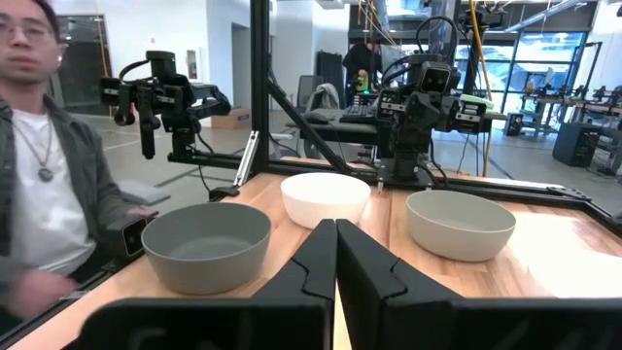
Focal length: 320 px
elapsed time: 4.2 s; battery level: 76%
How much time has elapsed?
4.2 s
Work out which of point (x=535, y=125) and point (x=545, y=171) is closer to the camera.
Point (x=545, y=171)
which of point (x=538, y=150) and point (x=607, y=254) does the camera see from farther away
Point (x=538, y=150)
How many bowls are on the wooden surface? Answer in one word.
Three
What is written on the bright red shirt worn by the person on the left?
The shirt of the person on the left is white, not red, and has no visible writing.
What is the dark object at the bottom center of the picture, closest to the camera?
It is a black two-fingered gripper.
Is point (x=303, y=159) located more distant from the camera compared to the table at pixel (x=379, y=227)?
Yes
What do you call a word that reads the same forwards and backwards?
A palindrome
